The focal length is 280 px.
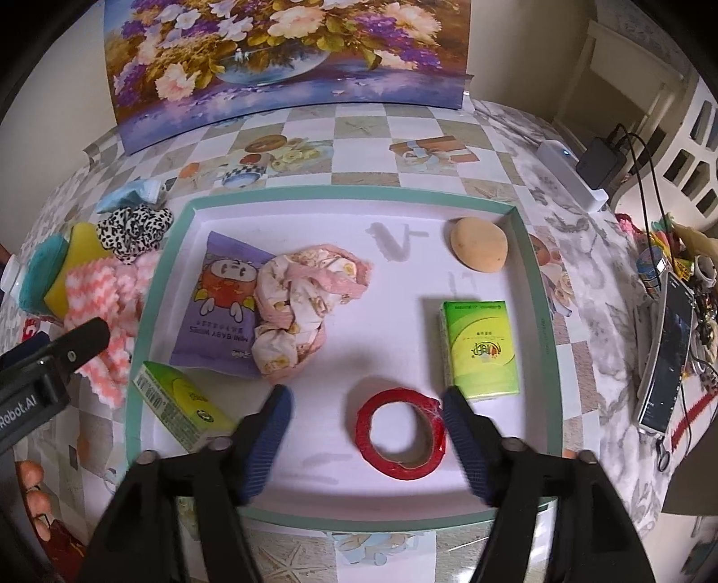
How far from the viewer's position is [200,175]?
0.25 metres

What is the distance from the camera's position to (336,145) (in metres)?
0.26

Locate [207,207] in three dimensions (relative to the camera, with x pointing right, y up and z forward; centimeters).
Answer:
(-14.0, 9.8, 20.5)

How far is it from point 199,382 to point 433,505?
179 mm

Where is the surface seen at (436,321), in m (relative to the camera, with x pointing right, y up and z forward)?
(0.050, -0.004, 0.188)

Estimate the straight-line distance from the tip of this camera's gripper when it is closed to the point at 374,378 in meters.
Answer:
0.04

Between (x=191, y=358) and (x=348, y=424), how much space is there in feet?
0.36

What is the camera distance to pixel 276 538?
13.2 centimetres

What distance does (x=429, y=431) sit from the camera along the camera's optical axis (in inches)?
6.33

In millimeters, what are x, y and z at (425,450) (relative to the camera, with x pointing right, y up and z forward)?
(38, -84, 156)

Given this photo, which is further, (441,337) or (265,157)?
(265,157)

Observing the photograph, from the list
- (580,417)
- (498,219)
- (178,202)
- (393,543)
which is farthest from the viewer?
(178,202)

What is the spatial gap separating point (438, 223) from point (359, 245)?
7.2 cm

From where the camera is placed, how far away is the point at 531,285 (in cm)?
18.1

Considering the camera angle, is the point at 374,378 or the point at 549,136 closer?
the point at 374,378

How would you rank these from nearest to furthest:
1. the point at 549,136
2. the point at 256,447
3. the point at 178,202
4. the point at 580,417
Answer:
the point at 256,447
the point at 580,417
the point at 178,202
the point at 549,136

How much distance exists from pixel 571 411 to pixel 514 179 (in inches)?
9.87

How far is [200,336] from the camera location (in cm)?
15.3

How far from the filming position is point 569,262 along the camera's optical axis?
8.46 inches

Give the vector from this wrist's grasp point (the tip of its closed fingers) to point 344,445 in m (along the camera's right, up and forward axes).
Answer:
(-0.013, -0.044, 0.028)

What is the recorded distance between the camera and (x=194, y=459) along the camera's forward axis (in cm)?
6.5

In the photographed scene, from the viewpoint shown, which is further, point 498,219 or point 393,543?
point 498,219

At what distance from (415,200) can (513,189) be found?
136mm

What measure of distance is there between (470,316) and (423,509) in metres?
0.13

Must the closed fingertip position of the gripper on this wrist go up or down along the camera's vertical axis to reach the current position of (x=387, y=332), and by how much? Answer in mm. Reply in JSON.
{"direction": "up", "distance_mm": 26}

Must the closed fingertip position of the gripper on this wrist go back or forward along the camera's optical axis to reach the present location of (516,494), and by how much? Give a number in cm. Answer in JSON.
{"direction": "back", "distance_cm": 7.8}

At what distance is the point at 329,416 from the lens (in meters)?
0.16
